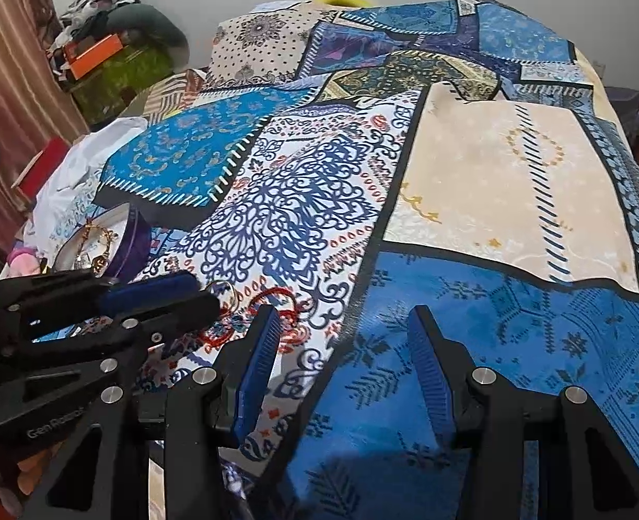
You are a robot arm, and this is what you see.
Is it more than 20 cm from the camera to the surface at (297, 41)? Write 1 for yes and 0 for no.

1

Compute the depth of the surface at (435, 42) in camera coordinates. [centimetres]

48.5 cm.

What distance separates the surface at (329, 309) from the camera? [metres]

0.146 m.

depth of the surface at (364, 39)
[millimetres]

517 mm.

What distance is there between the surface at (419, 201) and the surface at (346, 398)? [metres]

0.123 m.

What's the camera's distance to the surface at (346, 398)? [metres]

0.109 m.

